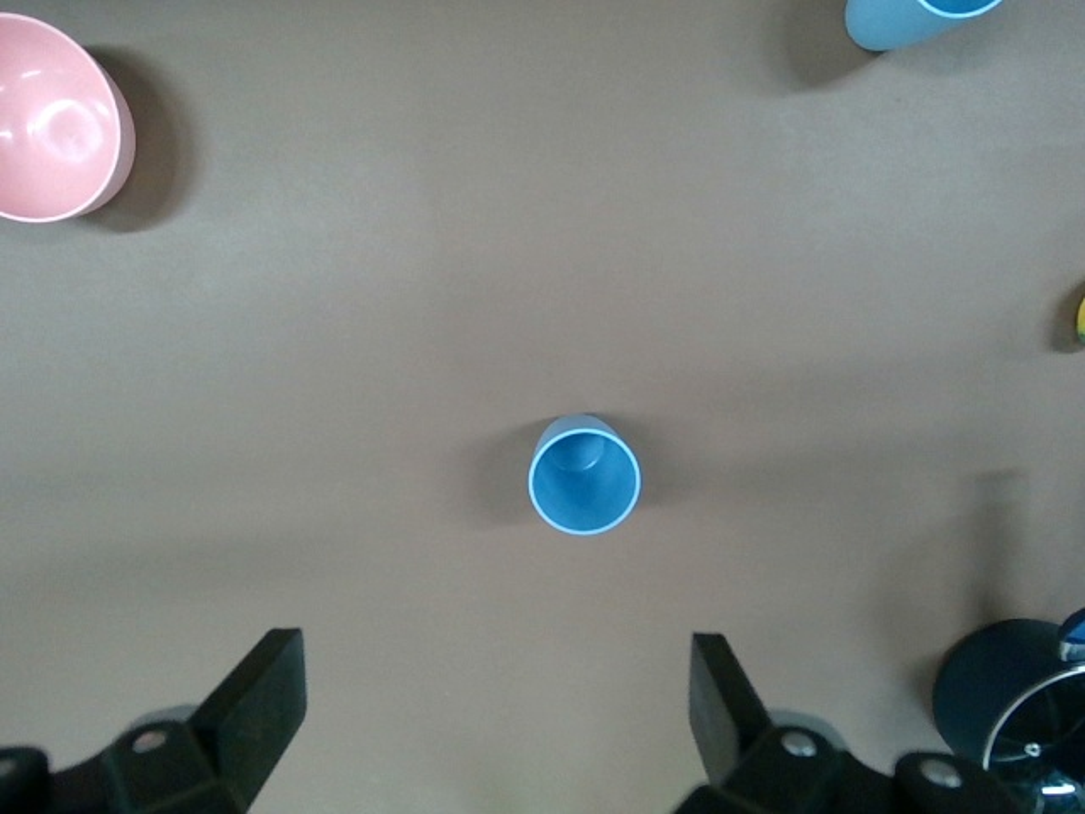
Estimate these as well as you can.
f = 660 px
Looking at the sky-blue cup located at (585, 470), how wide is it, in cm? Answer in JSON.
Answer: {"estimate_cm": 8.3}
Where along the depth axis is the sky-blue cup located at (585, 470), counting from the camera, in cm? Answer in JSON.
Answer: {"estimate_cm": 55.9}
